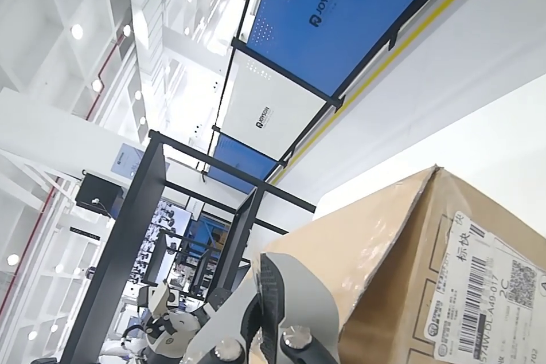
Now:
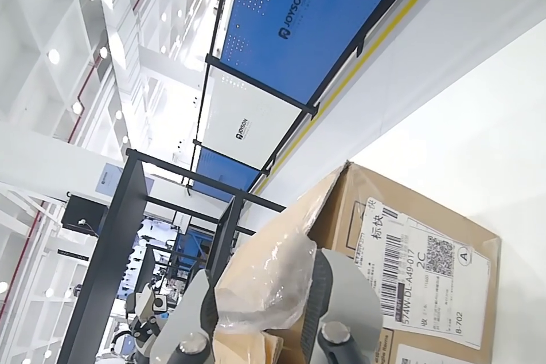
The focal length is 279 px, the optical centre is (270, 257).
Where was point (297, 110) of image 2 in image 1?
[322, 101]
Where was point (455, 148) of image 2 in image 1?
[524, 158]
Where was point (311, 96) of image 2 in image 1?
[336, 88]
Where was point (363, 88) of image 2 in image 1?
[392, 84]
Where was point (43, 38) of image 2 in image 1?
[67, 12]
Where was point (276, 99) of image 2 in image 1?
[301, 89]
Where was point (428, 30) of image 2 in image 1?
[466, 27]
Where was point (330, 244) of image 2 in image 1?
[410, 264]
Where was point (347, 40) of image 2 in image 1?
[380, 32]
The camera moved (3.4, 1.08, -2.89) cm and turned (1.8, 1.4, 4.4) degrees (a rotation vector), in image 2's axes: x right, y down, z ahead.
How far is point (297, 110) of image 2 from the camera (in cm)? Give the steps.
In image 1: (322, 101)
Lens distortion: too large to triangulate
Depth by eye ≈ 269.3 cm
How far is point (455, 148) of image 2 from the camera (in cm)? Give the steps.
In image 1: (524, 158)
Lens distortion: too large to triangulate
Depth by eye ≈ 30.0 cm
